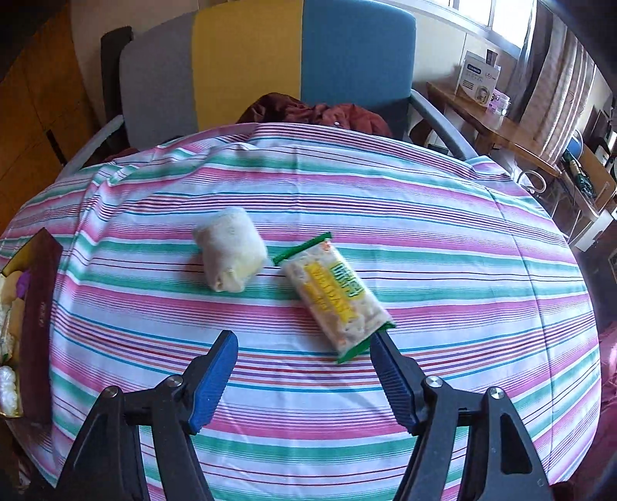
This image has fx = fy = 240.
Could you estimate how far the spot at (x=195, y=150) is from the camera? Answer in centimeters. Around 30.6 cm.
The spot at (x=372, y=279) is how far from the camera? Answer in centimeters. Around 21.7 cm.
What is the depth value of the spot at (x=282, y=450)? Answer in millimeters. Around 138 mm.
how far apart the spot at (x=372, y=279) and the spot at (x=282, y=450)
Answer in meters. Around 0.168 m.
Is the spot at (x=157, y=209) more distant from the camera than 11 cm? Yes.
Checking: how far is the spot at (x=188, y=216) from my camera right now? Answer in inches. Around 9.9 in.
